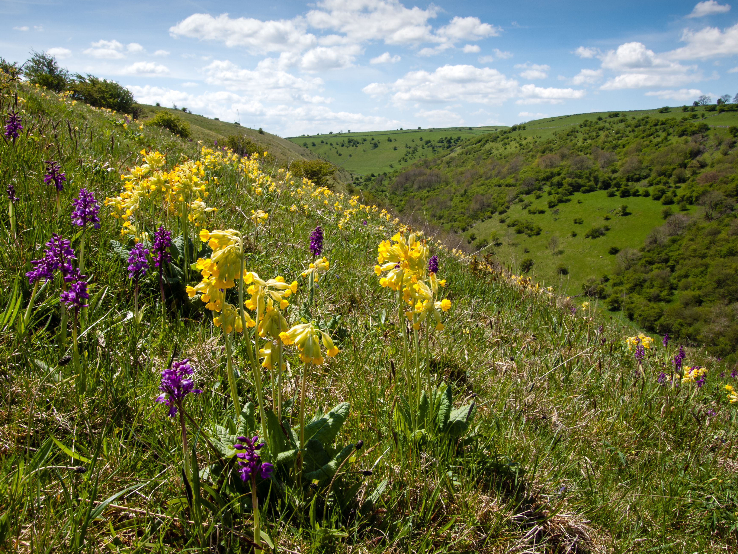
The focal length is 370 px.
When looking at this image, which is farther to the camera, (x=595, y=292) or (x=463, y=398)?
(x=595, y=292)

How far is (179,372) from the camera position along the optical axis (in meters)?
1.21

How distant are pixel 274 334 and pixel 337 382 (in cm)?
110

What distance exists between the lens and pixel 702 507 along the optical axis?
231 cm

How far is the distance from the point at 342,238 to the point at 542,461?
14.9ft

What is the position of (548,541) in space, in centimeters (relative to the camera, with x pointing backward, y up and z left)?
(-169, -119, -81)

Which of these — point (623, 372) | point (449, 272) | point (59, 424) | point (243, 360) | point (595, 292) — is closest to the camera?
point (59, 424)

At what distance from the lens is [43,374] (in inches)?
68.9

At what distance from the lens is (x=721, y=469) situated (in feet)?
8.88

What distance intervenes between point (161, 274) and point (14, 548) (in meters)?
1.40

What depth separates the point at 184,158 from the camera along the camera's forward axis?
7.25m

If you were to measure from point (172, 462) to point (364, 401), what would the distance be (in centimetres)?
101

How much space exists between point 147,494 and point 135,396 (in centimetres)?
50

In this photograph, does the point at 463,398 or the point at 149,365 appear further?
the point at 463,398

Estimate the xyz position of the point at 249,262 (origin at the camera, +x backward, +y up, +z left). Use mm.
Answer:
(-3520, 138, 1117)

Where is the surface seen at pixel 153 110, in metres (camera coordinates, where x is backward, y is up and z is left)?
(-57.45, 25.41, 32.93)

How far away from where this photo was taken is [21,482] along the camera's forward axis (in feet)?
4.02

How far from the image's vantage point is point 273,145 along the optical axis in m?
71.1

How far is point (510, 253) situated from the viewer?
676 cm

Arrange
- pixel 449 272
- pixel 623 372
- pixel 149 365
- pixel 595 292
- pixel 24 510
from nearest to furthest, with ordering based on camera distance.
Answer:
pixel 24 510, pixel 149 365, pixel 623 372, pixel 449 272, pixel 595 292

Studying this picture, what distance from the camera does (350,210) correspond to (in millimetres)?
9148

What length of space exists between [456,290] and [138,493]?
163 inches

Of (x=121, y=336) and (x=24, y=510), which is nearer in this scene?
(x=24, y=510)
